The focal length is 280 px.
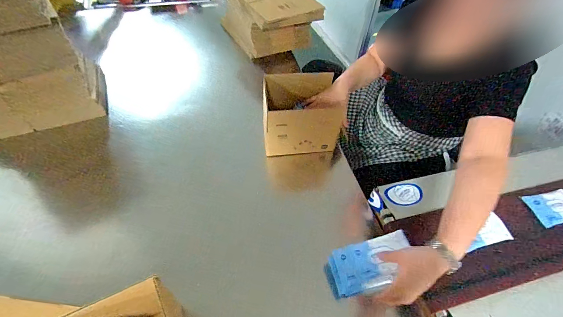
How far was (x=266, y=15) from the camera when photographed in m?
1.337

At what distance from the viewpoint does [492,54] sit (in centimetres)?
85.5

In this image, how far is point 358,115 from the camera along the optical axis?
123.0 cm

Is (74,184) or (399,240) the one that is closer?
(399,240)

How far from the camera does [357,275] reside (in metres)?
0.644

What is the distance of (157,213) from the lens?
1398 millimetres

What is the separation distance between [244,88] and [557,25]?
1767 mm

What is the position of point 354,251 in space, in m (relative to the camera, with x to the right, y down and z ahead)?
(0.171, 0.219, 0.666)

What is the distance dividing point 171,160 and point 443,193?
46.36 inches

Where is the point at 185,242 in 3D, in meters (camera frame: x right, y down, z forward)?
(-0.505, 0.442, 1.494)

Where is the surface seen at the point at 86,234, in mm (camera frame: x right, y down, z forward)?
(-842, 330, 1222)

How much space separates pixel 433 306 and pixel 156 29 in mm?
2158

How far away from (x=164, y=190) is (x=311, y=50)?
1012 mm

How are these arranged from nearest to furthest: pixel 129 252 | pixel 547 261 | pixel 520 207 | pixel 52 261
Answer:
pixel 547 261
pixel 520 207
pixel 52 261
pixel 129 252

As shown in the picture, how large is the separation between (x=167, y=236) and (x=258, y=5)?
3.988 ft

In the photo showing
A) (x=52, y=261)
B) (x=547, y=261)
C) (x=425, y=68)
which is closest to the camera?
(x=547, y=261)

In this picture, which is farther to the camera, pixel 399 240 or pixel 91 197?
pixel 91 197

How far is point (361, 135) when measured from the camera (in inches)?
47.20

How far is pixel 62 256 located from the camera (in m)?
1.173

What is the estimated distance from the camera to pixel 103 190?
1.238m

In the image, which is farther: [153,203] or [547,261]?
[153,203]

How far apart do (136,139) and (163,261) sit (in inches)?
24.32

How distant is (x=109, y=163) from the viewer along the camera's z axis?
48.18 inches
